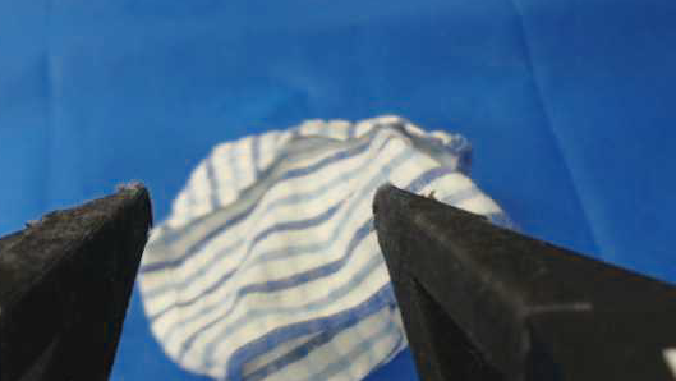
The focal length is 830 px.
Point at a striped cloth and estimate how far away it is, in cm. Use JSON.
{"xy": [265, 287], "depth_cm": 36.3}
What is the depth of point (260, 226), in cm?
38.5
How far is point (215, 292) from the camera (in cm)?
38.6
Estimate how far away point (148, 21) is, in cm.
51.7
